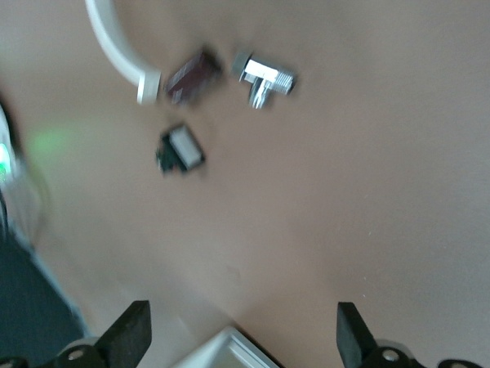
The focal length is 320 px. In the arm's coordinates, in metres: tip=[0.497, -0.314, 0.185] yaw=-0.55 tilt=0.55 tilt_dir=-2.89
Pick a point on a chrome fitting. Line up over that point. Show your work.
Chrome fitting: pixel (266, 77)
Where the gripper would land: (327, 181)
Offset right in the picture ≈ -0.058 m
Offset up in the picture ≈ 0.099 m
Picture right, in the arm's axes = (cos(yaw), sin(yaw)) = (cos(-0.55), sin(-0.55)) = (0.853, -0.523)
Picture up, in the arm's axes = (-sin(yaw), cos(yaw)) = (0.523, 0.853)
Move = offset right * picture right + offset up * picture up = -0.058 * (0.853, -0.523) + 0.099 * (0.523, 0.853) = (0.002, 0.115) m
Target = tip + move = (0.497, -0.314) + (0.002, 0.115) = (0.499, -0.199) m
Length of the move = sqrt(0.002^2 + 0.115^2) = 0.115 m
Lined up already (within 0.02 m)? 0.115 >= 0.02, so no
